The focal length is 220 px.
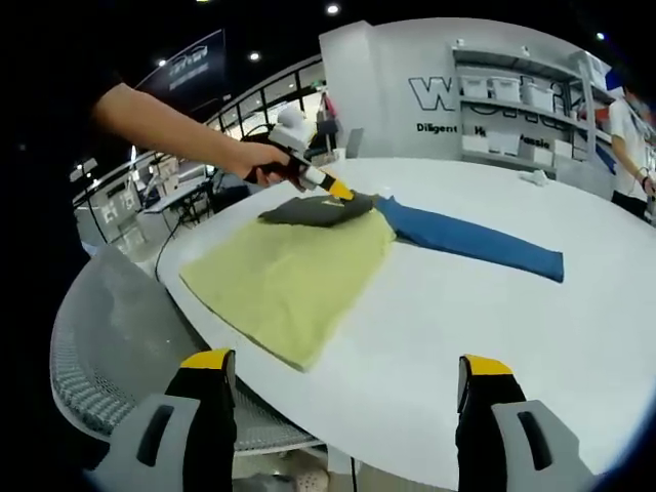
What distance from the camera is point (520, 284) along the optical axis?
0.207m

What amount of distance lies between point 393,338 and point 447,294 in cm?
8.7

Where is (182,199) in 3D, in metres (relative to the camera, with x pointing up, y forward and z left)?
(0.218, 0.654, 0.605)

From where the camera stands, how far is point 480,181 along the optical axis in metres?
0.586

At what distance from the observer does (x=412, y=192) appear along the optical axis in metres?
0.541

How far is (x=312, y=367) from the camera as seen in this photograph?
0.582 feet

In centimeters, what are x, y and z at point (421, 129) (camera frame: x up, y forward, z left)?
(157.2, 223.1, -101.4)

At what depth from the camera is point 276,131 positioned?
30.4 cm

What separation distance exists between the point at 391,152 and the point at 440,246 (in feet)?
8.658

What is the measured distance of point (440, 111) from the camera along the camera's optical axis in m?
1.977

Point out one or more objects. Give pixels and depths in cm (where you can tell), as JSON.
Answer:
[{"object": "blue sleeve", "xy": [472, 238], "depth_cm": 31.1}, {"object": "dark grey sleeve", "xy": [308, 210], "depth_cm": 50.8}, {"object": "grey mesh chair", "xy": [113, 338]}, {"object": "white round table", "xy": [533, 338]}]

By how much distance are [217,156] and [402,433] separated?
0.440 meters

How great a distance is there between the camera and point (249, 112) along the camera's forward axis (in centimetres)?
393.3

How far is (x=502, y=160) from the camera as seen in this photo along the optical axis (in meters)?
1.482

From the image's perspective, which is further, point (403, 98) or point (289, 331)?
point (403, 98)

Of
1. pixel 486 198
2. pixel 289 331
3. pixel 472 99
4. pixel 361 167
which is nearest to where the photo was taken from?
pixel 289 331

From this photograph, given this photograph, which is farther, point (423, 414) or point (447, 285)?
point (447, 285)

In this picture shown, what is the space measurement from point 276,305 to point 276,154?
0.240m
